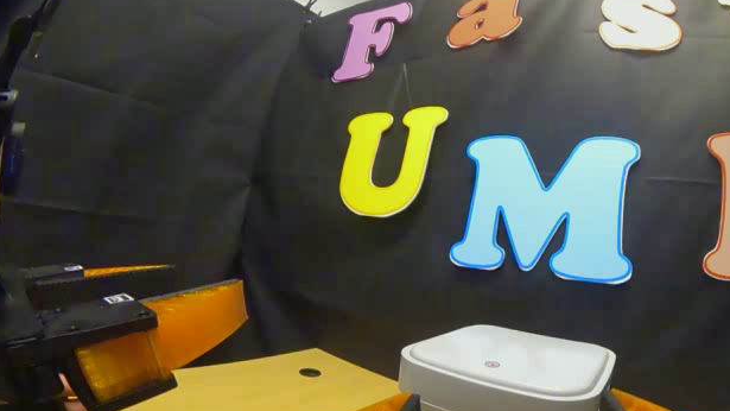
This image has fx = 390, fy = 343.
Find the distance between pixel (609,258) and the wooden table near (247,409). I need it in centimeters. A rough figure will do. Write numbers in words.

seventy-two centimetres

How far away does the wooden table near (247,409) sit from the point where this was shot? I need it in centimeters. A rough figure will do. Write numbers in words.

fifty-eight centimetres

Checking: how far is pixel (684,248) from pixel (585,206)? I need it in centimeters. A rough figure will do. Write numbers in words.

nineteen centimetres

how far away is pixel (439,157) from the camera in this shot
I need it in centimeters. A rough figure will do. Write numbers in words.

seventy-nine centimetres

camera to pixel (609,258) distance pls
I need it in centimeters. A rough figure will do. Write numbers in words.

fifty centimetres

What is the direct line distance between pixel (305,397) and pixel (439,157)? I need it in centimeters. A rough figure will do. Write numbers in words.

sixty-three centimetres

